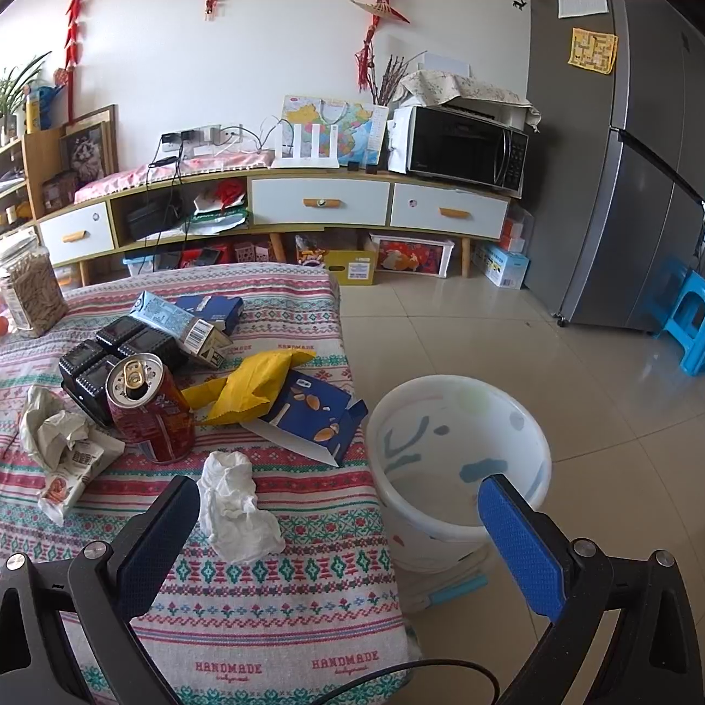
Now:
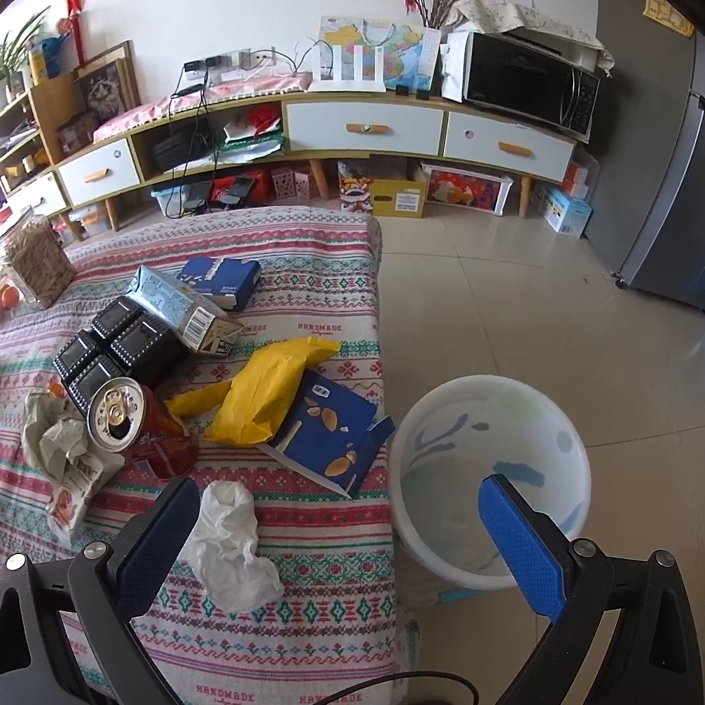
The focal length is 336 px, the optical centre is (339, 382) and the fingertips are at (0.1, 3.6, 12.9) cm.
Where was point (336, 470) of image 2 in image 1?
[323, 437]
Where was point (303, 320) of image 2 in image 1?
[282, 342]
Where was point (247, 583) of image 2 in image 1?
[249, 533]
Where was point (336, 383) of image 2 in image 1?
[316, 379]
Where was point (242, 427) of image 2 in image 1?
[241, 403]
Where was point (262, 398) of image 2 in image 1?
[258, 380]
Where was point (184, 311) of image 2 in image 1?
[186, 323]
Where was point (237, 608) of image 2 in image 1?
[241, 558]
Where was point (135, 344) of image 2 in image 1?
[145, 343]
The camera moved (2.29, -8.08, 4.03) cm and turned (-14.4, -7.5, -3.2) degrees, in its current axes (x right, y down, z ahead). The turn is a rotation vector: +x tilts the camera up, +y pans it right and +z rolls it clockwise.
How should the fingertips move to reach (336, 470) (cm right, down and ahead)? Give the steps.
Same point in image 1: (323, 437)
Lens distortion: small
Without the rotation = (323, 437) rotated by (14.4, 7.5, 3.2) degrees = (367, 352)
Shift in y = 352 − 470 = -118 px
Pixels from centre = 352 − 382 = -30 px
Depth = (focal length × move down − pixels from centre × move ahead) ÷ shift = (336 × (-8.08) − (-30) × 4.03) ÷ (-118) = (-2714.88 − (-120.9)) ÷ (-118) = -2593.98 ÷ (-118) = 22.0 cm
Right of the camera ≈ -0.2 cm
Down from the camera ≈ 5.9 cm
From the fingertips = (right, down, depth) − fingertips = (-0.2, 5.9, 22.0) − (0.1, 3.6, 12.9) = (-0.3, 2.3, 9.1) cm
Between the fingers? no
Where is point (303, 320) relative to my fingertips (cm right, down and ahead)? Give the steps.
Same point in image 1: (282, 342)
Lens distortion: small
Without the rotation = (282, 342) rotated by (14.4, 7.5, 3.2) degrees = (329, 251)
Shift in y = 251 − 320 = -69 px
Pixels from centre = 251 − 382 = -131 px
Depth = (focal length × move down − pixels from centre × move ahead) ÷ shift = (336 × (-8.08) − (-131) × 4.03) ÷ (-69) = (-2714.88 − (-527.93)) ÷ (-69) = -2186.95 ÷ (-69) = 31.7 cm
Right of the camera = (x − centre x) × depth ÷ focal length = (303 − 339) × 31.7 ÷ 336 = -3.4 cm
Down from the camera = (y − centre y) × depth ÷ focal length = (320 − 382) × 31.7 ÷ 336 = -5.8 cm
From the fingertips = (right, down, depth) − fingertips = (-3.4, -5.8, 31.7) − (0.1, 3.6, 12.9) = (-3.5, -9.4, 18.8) cm
Between the fingers? no
